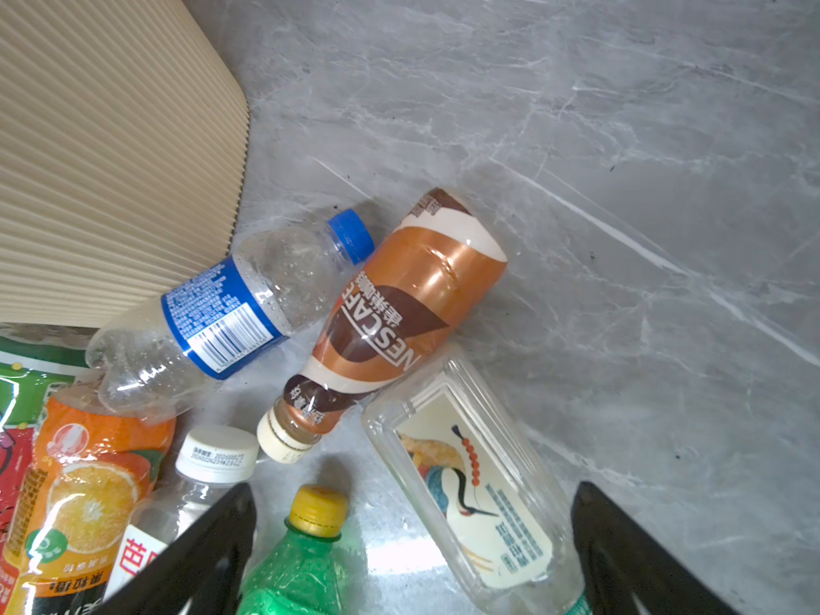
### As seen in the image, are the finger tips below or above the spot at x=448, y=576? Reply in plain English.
The finger tips appear above the spot at x=448, y=576 in the image.

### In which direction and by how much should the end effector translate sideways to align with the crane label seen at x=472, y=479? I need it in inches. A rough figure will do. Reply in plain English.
The sideways correction needed to align the end effector with the crane label seen at x=472, y=479 is 1 inch right.

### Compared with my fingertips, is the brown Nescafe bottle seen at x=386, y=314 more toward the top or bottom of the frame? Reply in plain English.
The brown Nescafe bottle seen at x=386, y=314 is nearer the top of the frame than the fingertips.

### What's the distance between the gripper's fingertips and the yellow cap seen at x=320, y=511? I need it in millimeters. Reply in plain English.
The distance from the fingertips to the yellow cap seen at x=320, y=511 is 114 millimeters.

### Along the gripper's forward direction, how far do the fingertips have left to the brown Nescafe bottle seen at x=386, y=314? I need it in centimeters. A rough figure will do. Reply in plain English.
Measured along the approach axis, the fingertips are short of the brown Nescafe bottle seen at x=386, y=314 by 8 centimeters.

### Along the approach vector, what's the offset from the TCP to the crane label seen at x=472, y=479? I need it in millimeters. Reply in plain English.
Looking down the gripper's axis, the fingertips are behind the crane label seen at x=472, y=479 by 34 millimeters.

